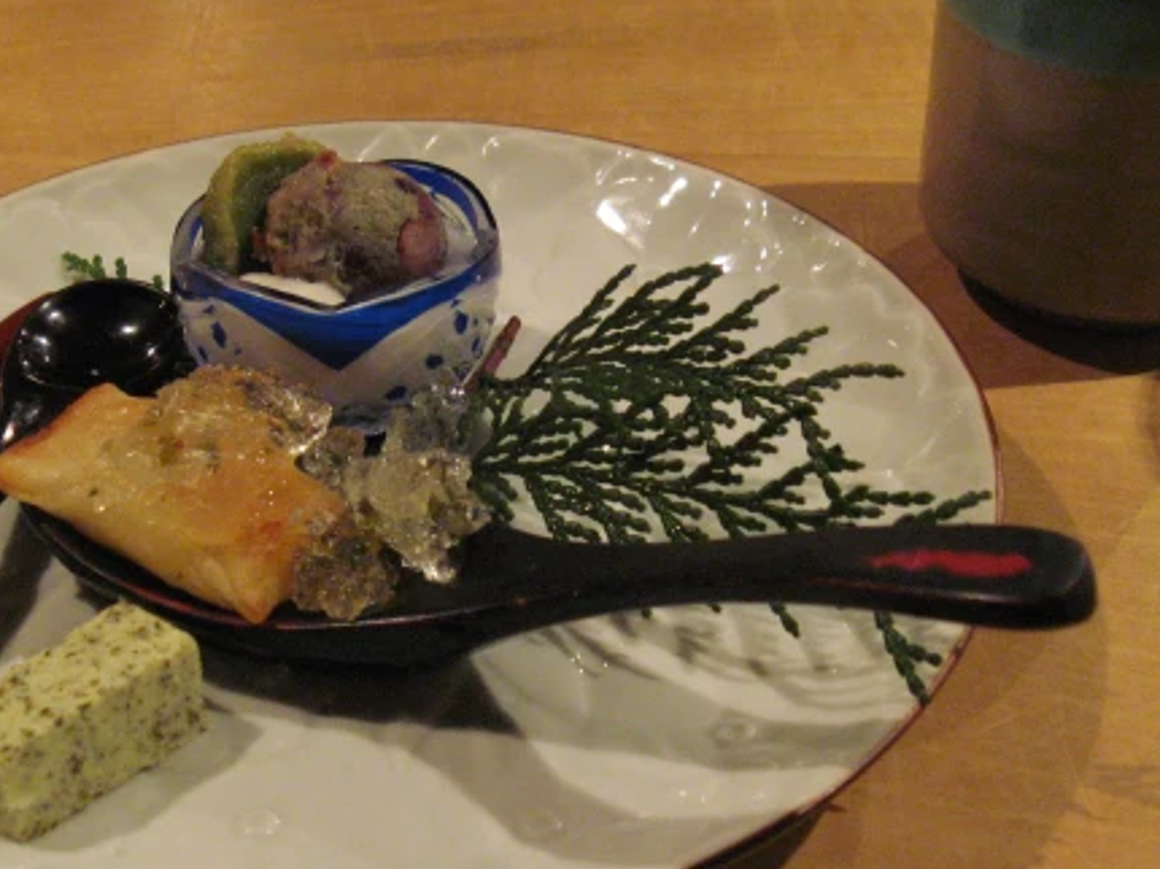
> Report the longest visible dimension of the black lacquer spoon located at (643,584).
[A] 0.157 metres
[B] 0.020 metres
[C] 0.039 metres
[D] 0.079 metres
A
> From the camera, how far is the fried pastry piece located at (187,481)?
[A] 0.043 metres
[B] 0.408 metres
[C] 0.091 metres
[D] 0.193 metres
B
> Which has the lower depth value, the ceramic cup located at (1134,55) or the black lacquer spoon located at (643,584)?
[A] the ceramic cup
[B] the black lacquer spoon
B
